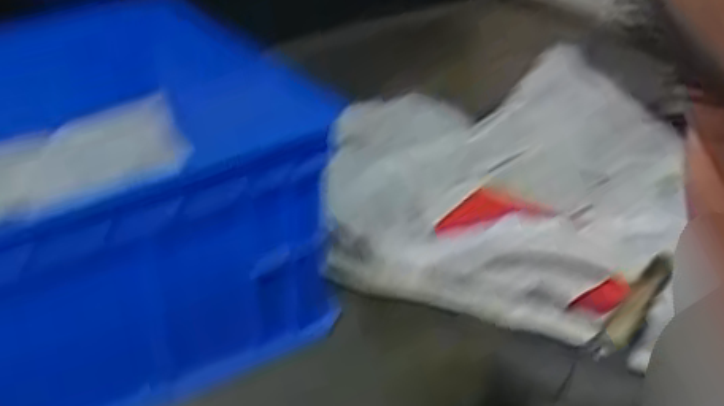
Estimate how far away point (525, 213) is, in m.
0.917
